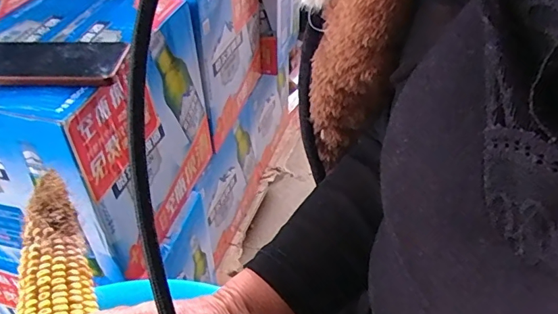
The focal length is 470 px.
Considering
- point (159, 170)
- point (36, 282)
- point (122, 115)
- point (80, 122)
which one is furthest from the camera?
point (159, 170)

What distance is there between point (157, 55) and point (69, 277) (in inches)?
14.16

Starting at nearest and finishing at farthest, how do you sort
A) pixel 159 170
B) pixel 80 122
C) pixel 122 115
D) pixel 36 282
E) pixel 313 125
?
pixel 36 282 → pixel 313 125 → pixel 80 122 → pixel 122 115 → pixel 159 170

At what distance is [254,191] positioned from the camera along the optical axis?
1.075 metres

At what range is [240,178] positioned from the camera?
0.945 m

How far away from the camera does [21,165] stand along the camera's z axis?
0.474 metres

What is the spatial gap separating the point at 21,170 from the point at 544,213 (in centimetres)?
48.1

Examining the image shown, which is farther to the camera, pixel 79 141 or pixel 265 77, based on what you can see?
pixel 265 77

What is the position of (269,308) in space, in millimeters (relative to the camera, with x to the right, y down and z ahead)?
(-6, 97, 298)

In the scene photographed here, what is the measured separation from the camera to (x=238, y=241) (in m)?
1.002

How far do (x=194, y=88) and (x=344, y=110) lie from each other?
0.370 m

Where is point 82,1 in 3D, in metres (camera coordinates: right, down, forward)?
(-0.254, -0.200, 0.603)

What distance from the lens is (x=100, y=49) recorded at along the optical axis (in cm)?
49.9

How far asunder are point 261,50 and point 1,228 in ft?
1.836

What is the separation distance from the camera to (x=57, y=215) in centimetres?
28.4

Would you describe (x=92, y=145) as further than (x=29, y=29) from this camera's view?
No

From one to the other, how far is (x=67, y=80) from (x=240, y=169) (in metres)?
0.504

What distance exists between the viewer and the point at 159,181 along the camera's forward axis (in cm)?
61.0

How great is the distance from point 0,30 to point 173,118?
224 millimetres

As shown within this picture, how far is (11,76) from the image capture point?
46.0 centimetres

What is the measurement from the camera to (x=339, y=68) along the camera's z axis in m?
0.302

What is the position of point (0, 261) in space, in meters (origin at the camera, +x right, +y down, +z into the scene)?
(-0.369, 0.138, 0.608)
